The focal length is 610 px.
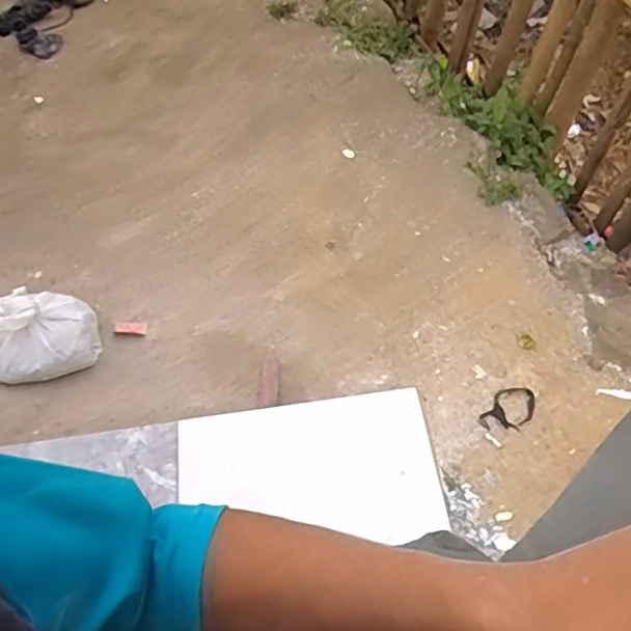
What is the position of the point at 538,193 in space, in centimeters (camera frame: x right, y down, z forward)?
(46.8, -25.7, 129.3)

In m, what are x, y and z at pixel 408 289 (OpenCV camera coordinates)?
(0.183, -0.052, 1.212)

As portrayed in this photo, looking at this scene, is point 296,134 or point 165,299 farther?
point 296,134

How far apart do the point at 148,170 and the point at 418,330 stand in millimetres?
779

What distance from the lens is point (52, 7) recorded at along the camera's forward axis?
197.7cm

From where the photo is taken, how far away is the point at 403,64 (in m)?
1.646

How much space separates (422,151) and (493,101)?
0.273 m

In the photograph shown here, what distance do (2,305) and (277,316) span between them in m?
0.528

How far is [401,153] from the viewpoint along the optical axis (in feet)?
4.676

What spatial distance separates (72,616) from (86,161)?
55.43 inches

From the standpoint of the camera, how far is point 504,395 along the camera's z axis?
1.078m

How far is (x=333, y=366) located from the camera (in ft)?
3.702

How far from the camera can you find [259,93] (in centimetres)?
157.7

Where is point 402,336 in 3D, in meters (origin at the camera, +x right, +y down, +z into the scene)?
(0.162, 0.040, 1.151)

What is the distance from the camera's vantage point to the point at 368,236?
4.271ft

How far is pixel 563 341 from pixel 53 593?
1013mm

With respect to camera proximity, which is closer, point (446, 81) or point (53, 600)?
point (53, 600)

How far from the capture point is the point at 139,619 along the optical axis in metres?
0.346

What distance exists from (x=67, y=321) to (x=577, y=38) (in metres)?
1.270

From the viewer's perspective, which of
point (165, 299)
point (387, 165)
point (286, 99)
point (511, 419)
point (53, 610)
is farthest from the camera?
point (286, 99)

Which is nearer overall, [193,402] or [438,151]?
[193,402]

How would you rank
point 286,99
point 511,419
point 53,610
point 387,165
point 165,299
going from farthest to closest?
point 286,99
point 387,165
point 165,299
point 511,419
point 53,610

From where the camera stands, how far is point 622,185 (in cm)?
142.9
